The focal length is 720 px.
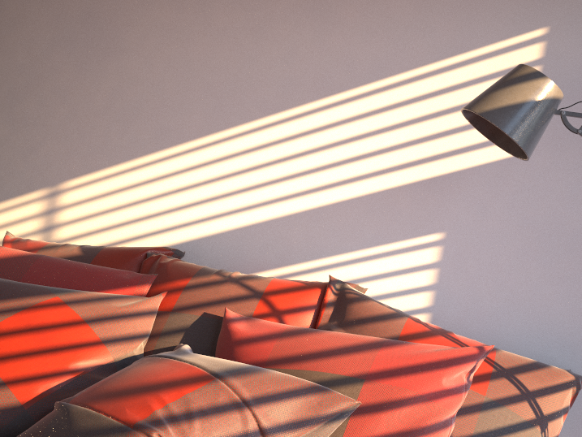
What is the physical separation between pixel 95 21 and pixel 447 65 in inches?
55.8

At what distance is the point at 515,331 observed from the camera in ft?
7.08

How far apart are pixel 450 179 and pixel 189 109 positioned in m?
1.00

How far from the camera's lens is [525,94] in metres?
1.63

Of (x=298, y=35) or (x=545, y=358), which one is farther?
(x=298, y=35)

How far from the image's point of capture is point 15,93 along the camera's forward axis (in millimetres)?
3012

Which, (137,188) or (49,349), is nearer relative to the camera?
(49,349)

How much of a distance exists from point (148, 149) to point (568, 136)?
1.47 metres

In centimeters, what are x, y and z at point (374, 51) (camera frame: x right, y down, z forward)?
(27, -54, 240)

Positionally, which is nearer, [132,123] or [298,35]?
[298,35]

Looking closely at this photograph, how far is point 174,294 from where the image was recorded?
7.28 feet

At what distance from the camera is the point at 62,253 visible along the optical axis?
2506 millimetres

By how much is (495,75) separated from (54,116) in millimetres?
1719

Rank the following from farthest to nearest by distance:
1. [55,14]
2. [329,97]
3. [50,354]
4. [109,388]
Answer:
[55,14]
[329,97]
[50,354]
[109,388]

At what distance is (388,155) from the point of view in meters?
2.36

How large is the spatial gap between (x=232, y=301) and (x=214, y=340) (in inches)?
5.6

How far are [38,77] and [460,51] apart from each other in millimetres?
1709

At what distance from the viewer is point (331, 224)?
7.91 feet

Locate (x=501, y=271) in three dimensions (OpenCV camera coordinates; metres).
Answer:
(0.63, 0.16, 2.19)

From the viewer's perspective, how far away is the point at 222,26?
8.66 ft

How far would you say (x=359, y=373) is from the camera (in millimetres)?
1690

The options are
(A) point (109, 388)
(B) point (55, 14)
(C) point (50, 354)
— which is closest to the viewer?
(A) point (109, 388)

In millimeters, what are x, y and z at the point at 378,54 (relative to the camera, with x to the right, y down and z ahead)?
(284, -534, 2400)
